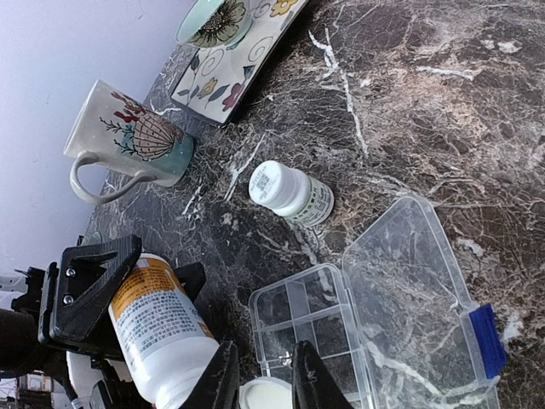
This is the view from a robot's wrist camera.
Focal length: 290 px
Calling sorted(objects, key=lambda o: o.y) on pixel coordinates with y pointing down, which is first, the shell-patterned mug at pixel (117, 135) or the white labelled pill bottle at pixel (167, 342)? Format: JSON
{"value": "the shell-patterned mug"}
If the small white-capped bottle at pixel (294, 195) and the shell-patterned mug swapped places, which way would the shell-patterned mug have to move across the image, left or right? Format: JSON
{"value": "right"}
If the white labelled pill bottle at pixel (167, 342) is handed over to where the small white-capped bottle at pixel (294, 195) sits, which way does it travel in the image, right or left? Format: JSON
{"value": "right"}
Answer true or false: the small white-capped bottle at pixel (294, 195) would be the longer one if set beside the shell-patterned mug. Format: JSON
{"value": "false"}
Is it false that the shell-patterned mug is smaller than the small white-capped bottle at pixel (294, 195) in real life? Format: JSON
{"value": "yes"}
